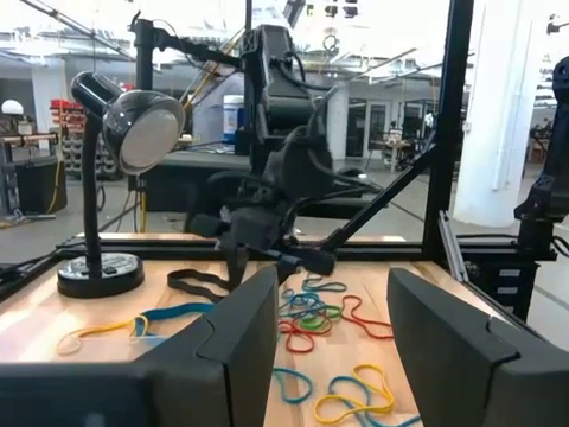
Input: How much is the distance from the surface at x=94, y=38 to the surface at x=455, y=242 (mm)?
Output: 4857mm
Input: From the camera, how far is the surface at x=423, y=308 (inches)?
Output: 3.1in
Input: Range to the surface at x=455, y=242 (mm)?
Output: 730mm
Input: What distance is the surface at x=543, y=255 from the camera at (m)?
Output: 0.783m
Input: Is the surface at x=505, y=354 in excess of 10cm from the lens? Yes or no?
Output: no
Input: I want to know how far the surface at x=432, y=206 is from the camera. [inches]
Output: 30.4in
